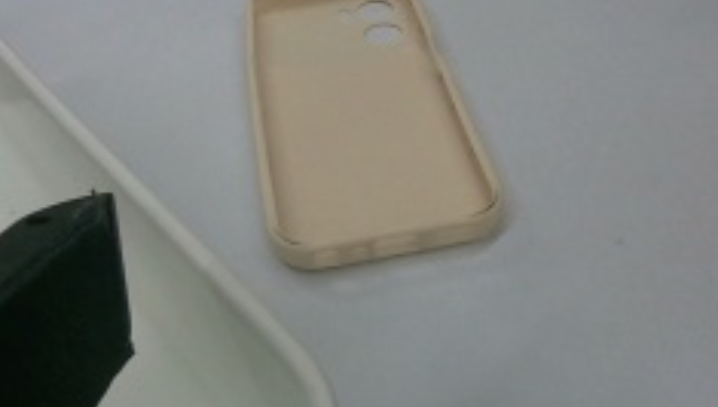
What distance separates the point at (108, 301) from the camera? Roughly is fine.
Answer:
9 cm.
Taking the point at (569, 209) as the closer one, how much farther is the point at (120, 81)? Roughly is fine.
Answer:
7 cm.
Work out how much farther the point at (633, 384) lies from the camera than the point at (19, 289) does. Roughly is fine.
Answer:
12 cm.
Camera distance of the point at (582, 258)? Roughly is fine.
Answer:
22 cm.
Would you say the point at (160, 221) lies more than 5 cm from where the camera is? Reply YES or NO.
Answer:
YES.
